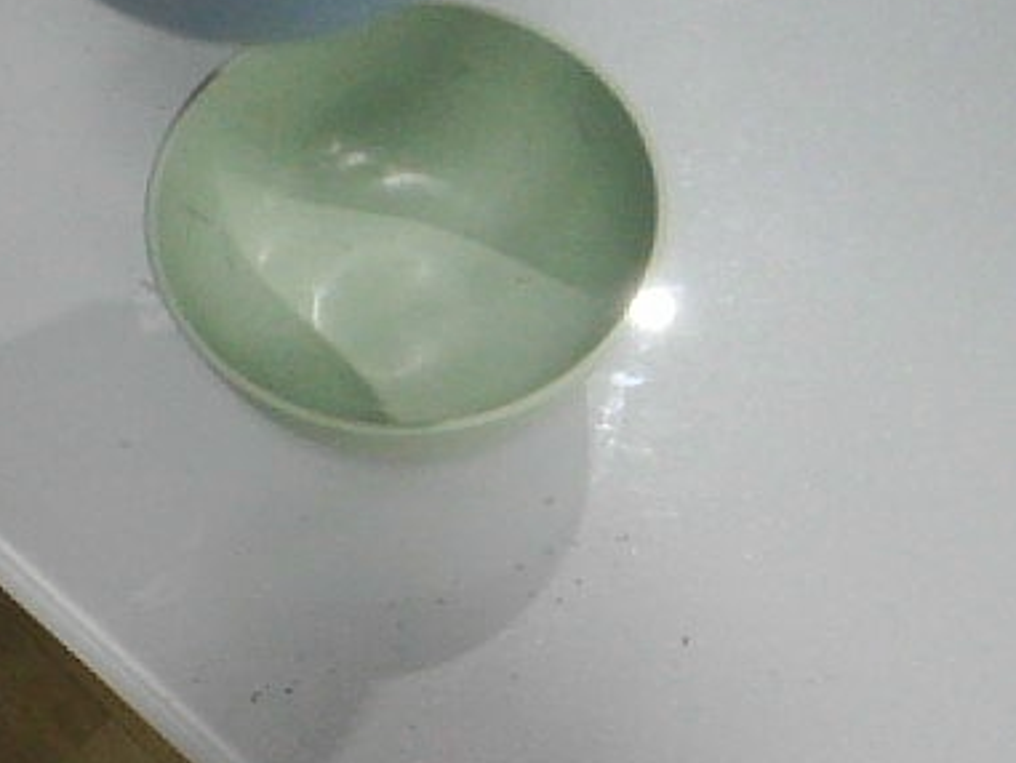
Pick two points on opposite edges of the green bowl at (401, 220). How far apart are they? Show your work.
True size ≈ 12.7 cm
Opposite edges: (162, 290), (649, 162)
Size in the image = √((649 − 162)² + (290 − 162)²) = 504 px
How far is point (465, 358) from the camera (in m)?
0.384
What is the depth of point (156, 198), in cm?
33.0
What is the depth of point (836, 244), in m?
0.399
